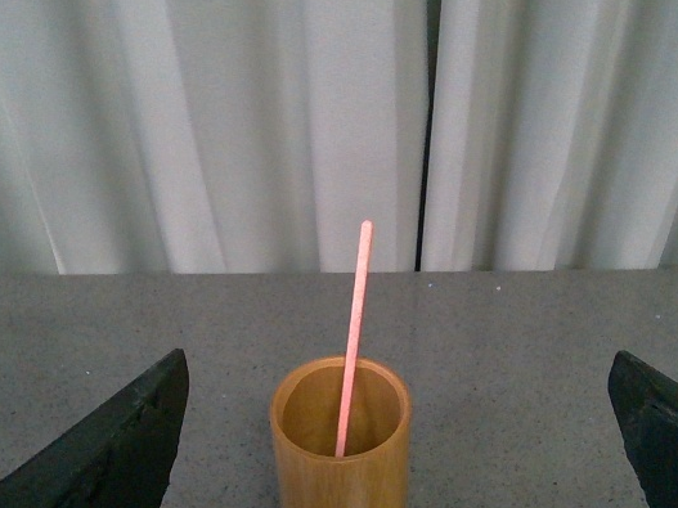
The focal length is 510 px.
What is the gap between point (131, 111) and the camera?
58.5 centimetres

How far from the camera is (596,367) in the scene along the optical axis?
504 mm

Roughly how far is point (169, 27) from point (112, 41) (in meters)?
0.084

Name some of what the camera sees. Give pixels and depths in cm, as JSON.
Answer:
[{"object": "holder", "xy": [340, 462], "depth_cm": 26.5}]

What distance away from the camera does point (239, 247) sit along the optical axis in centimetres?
65.9

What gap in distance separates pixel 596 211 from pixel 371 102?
1.138 ft

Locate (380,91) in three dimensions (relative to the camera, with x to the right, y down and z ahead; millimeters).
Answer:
(43, -171, 538)

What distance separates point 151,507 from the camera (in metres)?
0.087

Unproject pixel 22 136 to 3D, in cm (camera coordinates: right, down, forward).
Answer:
(-34.8, -12.9, 56.2)

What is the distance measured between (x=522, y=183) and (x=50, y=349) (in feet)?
1.878

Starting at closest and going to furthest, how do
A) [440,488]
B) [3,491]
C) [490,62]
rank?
[3,491] < [440,488] < [490,62]

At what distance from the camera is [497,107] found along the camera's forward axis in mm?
592

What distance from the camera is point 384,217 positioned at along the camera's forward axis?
62.5 centimetres

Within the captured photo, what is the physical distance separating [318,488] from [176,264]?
1.559 ft

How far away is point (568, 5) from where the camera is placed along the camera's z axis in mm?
507

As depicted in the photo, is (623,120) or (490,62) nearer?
(490,62)

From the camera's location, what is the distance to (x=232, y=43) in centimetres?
52.5

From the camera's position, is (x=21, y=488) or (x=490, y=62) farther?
(x=490, y=62)
